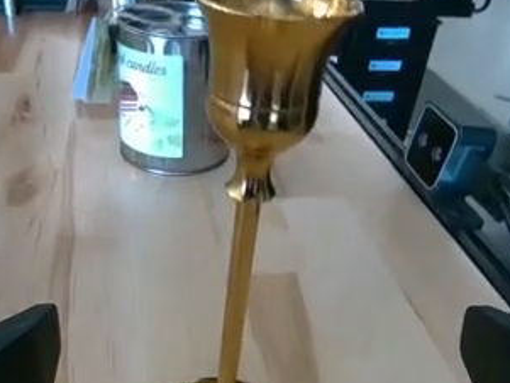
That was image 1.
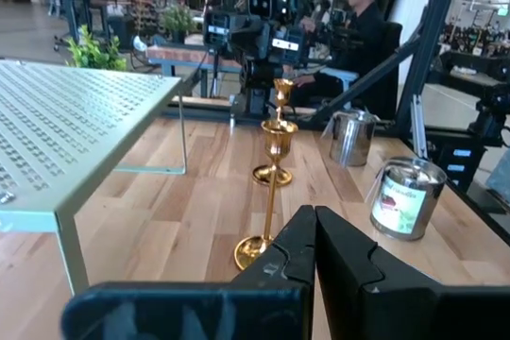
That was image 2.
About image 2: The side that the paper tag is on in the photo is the right.
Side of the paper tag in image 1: left.
